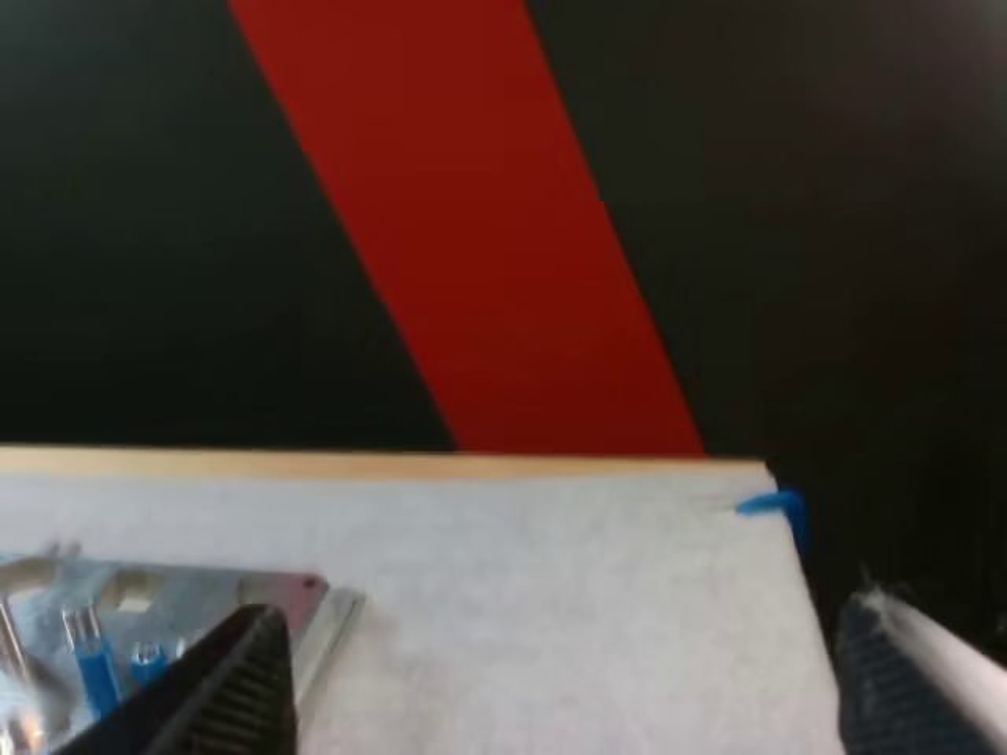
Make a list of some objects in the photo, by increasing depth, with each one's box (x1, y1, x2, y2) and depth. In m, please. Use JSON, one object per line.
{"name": "blue tape", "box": [74, 640, 121, 719], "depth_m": 0.491}
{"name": "metal rod", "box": [0, 596, 31, 683], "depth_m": 0.543}
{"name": "metal tray", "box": [0, 552, 362, 752], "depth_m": 0.607}
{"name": "blue tape", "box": [736, 489, 810, 557], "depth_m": 0.763}

